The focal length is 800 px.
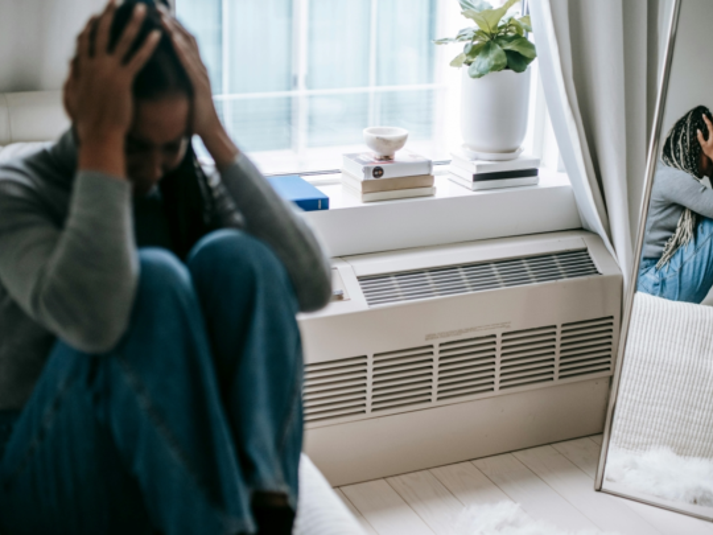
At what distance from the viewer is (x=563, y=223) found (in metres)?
2.23

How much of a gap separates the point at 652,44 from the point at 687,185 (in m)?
0.45

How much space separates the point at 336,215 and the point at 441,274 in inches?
12.0

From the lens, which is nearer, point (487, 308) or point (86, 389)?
point (86, 389)

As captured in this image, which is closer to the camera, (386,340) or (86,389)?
(86,389)

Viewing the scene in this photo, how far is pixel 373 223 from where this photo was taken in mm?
2011

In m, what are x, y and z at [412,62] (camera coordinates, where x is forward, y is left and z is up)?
(2.32, -0.16, 0.60)

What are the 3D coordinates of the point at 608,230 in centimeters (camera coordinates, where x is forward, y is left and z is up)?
(215, -68, 10)

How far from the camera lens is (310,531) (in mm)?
1121

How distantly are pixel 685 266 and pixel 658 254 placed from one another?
2.7 inches

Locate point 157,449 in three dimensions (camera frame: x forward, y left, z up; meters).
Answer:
(0.74, 0.18, -0.17)

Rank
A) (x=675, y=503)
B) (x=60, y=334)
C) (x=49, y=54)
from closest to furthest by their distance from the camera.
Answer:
(x=60, y=334) < (x=49, y=54) < (x=675, y=503)

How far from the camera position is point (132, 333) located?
733mm

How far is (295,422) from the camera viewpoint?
2.73 feet

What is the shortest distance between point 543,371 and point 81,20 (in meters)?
1.40

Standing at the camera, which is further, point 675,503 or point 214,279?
point 675,503

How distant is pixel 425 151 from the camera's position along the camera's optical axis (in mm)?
2428

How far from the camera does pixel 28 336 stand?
0.82 metres

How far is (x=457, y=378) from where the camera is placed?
6.64 feet

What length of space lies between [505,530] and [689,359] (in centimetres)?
60

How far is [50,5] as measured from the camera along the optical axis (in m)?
1.48

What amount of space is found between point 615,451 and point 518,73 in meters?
1.00

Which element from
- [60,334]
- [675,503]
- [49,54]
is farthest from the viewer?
[675,503]
